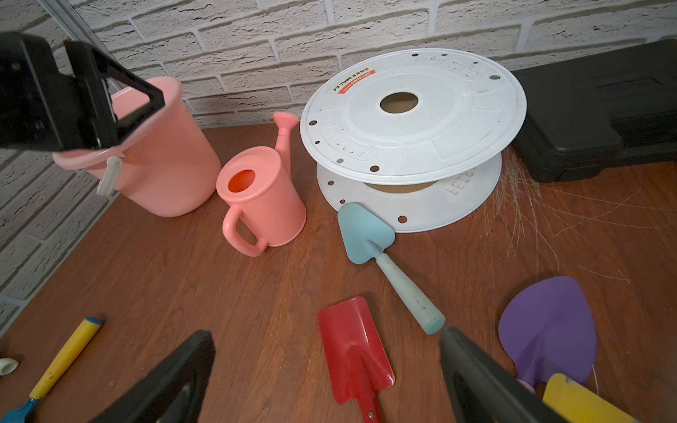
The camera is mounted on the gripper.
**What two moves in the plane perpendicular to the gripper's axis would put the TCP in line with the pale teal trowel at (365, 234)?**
right: 51mm; down: 96mm

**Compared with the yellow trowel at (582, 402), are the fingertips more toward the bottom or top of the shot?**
top

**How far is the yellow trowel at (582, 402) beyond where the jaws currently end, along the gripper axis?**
49mm

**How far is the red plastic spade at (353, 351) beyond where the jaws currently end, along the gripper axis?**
112mm

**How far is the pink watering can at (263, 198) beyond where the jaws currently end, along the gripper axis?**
217mm

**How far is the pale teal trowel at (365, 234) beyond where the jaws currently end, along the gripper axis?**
229mm

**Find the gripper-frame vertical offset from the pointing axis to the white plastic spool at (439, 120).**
up: 46mm

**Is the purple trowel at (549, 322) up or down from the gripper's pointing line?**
down

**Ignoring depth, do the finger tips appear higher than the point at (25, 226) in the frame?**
no

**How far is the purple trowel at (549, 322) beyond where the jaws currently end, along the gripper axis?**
106mm

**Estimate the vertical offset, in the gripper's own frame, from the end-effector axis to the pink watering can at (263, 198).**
down: 38mm

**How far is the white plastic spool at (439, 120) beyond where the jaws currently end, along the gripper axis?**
262mm

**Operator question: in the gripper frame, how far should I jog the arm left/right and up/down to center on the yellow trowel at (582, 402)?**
right: 212mm; down: 136mm

